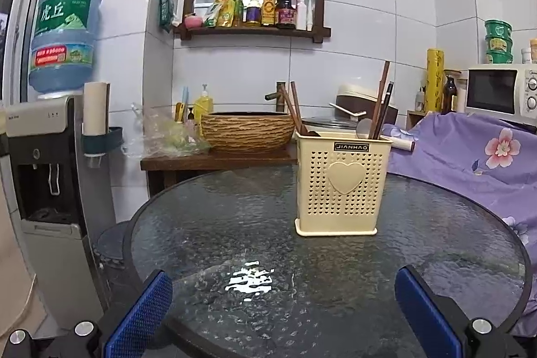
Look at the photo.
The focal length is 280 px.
1. Any idea how wide the beige perforated utensil holder is?
My estimate is 13.6 cm.
2. what depth is the beige perforated utensil holder at
I'd estimate 40.1 cm.
